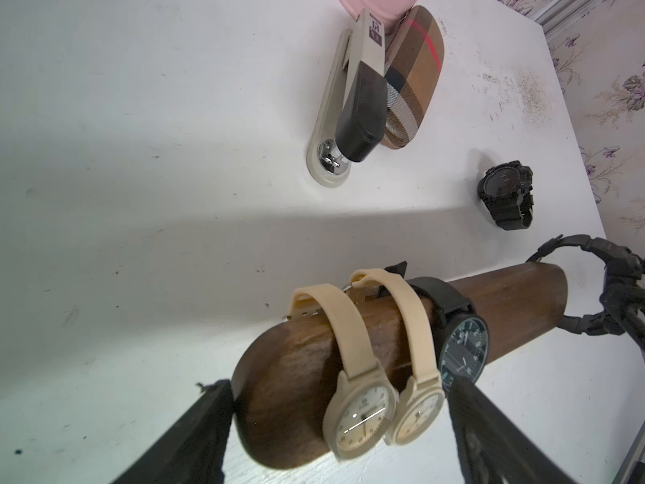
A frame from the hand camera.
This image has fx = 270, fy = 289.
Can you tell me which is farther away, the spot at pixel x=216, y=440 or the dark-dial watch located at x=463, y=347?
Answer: the dark-dial watch located at x=463, y=347
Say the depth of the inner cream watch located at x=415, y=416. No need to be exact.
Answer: roughly 12 cm
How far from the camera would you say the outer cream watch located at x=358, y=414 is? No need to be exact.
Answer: roughly 10 cm
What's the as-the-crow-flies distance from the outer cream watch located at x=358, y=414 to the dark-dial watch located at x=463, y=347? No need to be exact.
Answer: roughly 6 cm
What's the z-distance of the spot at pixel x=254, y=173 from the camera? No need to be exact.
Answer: roughly 20 cm
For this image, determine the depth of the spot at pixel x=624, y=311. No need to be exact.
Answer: roughly 17 cm
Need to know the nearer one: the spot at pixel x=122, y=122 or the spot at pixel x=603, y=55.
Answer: the spot at pixel x=122, y=122
